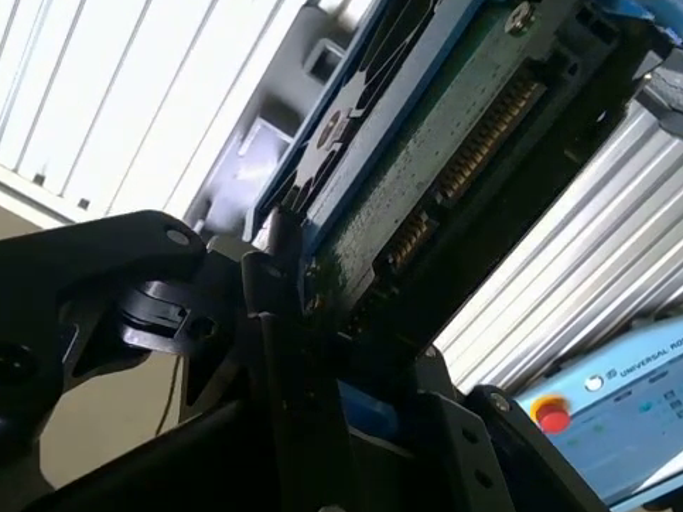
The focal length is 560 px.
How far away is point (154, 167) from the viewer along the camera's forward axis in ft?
1.475

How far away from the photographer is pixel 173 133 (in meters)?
0.438

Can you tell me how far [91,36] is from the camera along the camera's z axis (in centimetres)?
40.2

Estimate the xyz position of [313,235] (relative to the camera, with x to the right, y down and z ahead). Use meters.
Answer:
(-0.007, -0.005, 0.137)

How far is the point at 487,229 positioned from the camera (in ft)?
0.342

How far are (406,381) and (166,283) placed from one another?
53mm

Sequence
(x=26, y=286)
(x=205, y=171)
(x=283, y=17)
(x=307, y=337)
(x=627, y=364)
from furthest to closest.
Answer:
(x=627, y=364), (x=205, y=171), (x=283, y=17), (x=307, y=337), (x=26, y=286)

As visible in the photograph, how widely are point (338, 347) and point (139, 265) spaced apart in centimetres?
4.2

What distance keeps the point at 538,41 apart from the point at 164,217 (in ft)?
0.246

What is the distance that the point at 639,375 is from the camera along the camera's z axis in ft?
1.753

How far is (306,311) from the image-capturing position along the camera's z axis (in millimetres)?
125

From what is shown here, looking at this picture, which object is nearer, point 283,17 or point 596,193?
point 283,17

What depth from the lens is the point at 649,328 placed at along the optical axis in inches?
20.42

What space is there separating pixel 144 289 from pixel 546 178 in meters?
0.075

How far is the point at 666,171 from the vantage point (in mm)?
473

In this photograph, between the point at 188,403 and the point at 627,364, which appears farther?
the point at 627,364

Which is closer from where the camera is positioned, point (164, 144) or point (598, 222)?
point (164, 144)

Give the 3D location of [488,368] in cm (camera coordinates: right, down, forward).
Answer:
(14.6, 11.2, 56.4)

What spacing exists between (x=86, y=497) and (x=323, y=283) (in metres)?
0.073

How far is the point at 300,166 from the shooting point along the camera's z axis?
0.587ft

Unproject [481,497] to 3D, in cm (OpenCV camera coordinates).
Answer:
(2.1, 3.6, 8.3)

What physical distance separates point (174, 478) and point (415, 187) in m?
0.068

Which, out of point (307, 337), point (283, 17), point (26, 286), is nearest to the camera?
point (26, 286)
